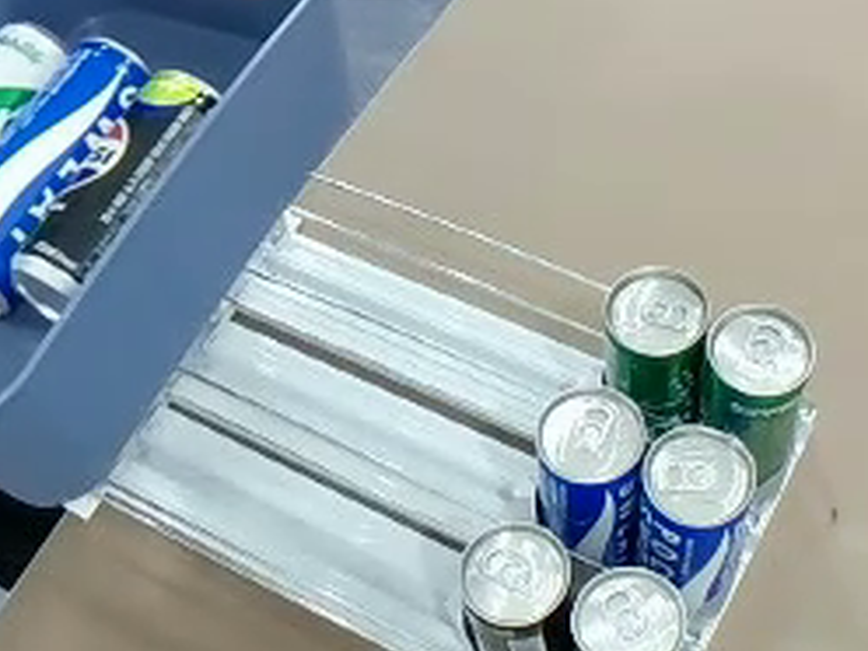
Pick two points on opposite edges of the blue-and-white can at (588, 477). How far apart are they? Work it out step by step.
Actual size ≈ 4.5 cm
Edge pixels: (540, 477), (638, 477)
Size in the image = 638 − 540 = 98 px
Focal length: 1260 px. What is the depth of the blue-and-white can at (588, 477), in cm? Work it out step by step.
Distance = focal length × actual size / size in the image = 1260 × 4.5 / 98 = 57.9 cm
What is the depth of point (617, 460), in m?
0.57
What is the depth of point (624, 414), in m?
0.58
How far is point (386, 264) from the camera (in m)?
0.80
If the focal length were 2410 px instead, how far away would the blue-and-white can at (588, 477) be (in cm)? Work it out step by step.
Distance = focal length × actual size / size in the image = 2410 × 4.5 / 98 = 110.7 cm
